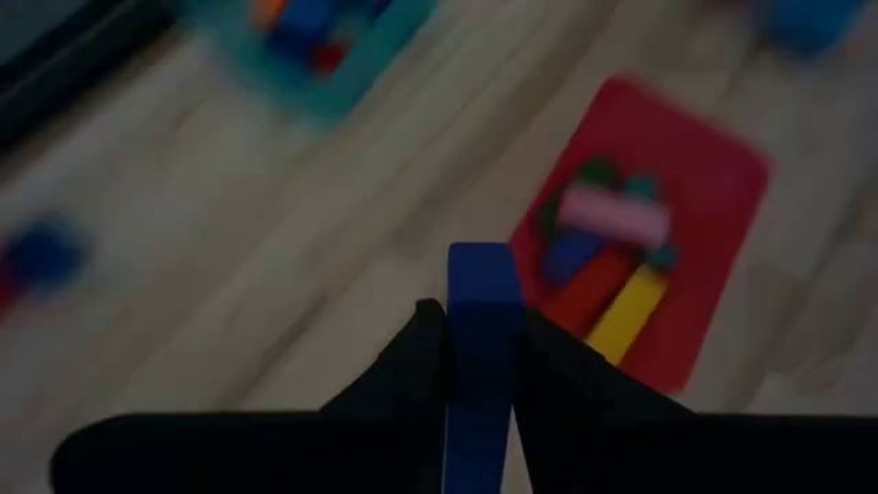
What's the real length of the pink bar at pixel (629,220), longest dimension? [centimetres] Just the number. 7.8
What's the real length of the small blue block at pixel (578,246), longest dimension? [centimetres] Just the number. 4.7
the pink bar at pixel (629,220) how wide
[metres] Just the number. 0.030
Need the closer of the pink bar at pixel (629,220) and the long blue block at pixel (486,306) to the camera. long blue block
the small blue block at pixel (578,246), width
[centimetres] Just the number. 2.7
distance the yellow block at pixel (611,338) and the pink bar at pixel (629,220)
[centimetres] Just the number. 8.2
